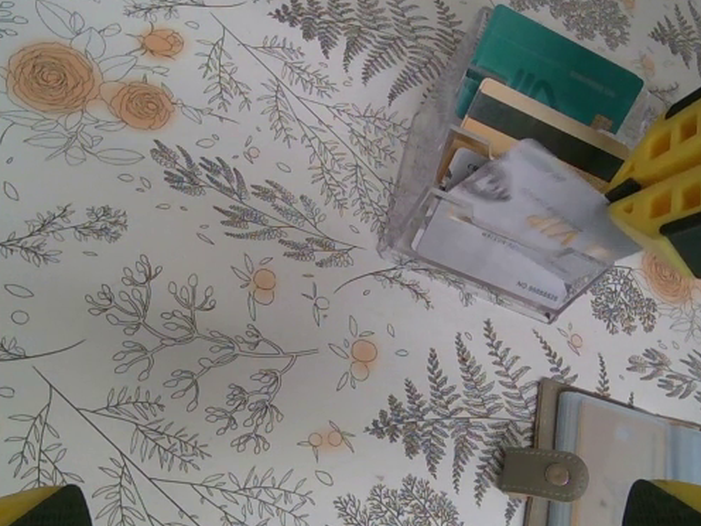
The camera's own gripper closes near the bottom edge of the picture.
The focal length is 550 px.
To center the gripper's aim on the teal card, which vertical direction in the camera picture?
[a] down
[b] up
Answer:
[b]
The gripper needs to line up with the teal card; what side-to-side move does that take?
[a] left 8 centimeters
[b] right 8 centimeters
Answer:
[b]
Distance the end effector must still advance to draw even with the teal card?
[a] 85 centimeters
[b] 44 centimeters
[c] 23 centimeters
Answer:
[c]
